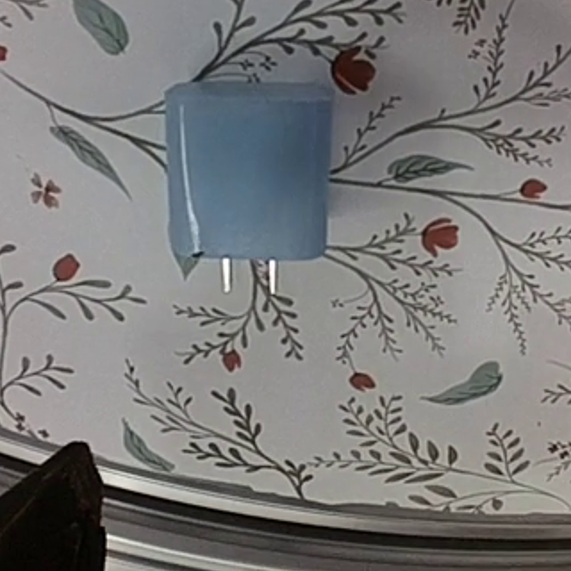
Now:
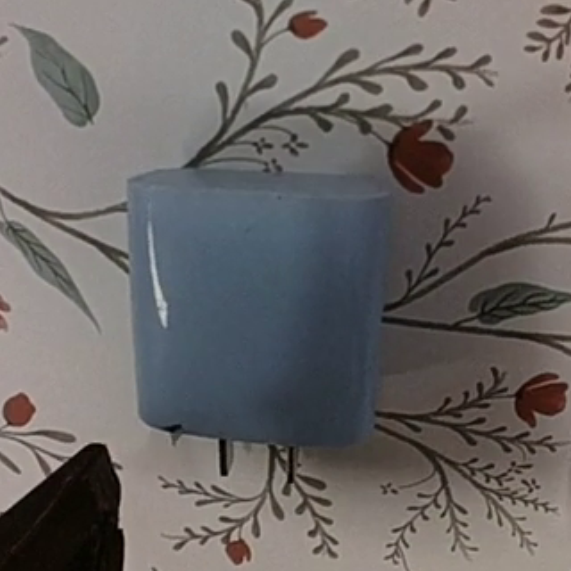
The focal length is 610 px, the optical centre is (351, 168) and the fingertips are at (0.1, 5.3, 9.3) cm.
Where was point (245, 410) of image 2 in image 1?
[244, 241]
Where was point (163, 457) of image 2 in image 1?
[176, 290]
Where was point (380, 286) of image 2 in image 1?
[328, 157]
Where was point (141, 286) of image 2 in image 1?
[175, 162]
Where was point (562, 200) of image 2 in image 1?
[450, 99]
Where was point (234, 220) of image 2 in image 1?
[237, 117]
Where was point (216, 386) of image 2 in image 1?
[226, 224]
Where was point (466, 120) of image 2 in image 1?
[384, 46]
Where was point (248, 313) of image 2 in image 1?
[246, 175]
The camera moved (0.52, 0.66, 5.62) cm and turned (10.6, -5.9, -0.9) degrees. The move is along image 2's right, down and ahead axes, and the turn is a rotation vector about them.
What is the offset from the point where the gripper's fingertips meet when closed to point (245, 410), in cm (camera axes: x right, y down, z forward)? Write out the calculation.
Same point in image 1: (244, 241)
Lens distortion: too large to triangulate
Depth by eye ≈ 9.1 cm
Right of the camera ≈ -1.7 cm
Down from the camera ≈ 3.8 cm
From the fingertips = (right, down, depth) - fingertips = (-1.7, 3.8, 9.1) - (0.1, 5.3, 9.3) = (-1.8, -1.5, -0.2) cm
Would the fingertips close on that exact spot? maybe
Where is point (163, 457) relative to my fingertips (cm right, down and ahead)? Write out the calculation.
Same point in image 1: (176, 290)
Lens distortion: too large to triangulate
Depth by eye ≈ 12.0 cm
Right of the camera ≈ -4.2 cm
Down from the camera ≈ 6.4 cm
From the fingertips = (right, down, depth) - fingertips = (-4.2, 6.4, 12.0) - (0.1, 5.3, 9.3) = (-4.3, 1.1, 2.7) cm
Would the fingertips close on that exact spot? no
